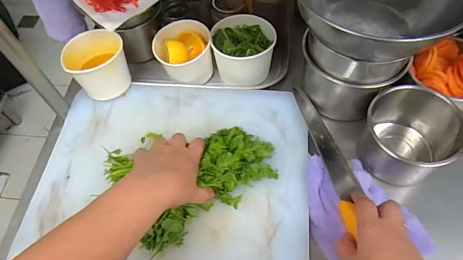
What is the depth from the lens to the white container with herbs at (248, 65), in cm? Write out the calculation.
Opposite edges: (243, 14), (243, 87)
Real span parallel to the image plane ≈ 12.6 cm
Span in pixels = 87 − 14 = 73 px
Focal length ≈ 340 px
Depth = focal length × real span ÷ span in pixels = 340 × 12.6 ÷ 73 = 58.7 cm
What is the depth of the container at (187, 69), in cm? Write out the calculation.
Opposite edges: (182, 19), (182, 83)
Real span parallel to the image plane ≈ 10.8 cm
Span in pixels = 83 − 19 = 64 px
Depth = focal length × real span ÷ span in pixels = 340 × 10.8 ÷ 64 = 57.4 cm
